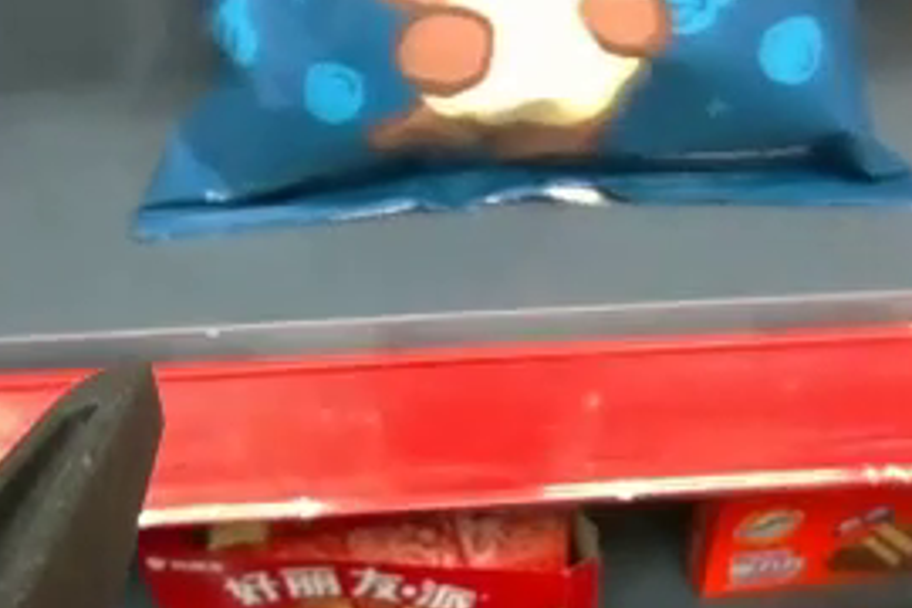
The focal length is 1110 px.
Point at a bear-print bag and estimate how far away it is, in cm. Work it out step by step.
Location: (535, 8)
Endpoints: (215, 32), (853, 2)
Apparent size = √((853 − 215)² + (32 − 2)²) = 639 px
True size ≈ 14.4 cm
Depth = focal length × true size ÷ apparent size = 1110 × 14.4 ÷ 639 = 25.0 cm
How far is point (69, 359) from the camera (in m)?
0.252
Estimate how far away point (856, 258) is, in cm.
26.6
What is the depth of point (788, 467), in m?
0.262
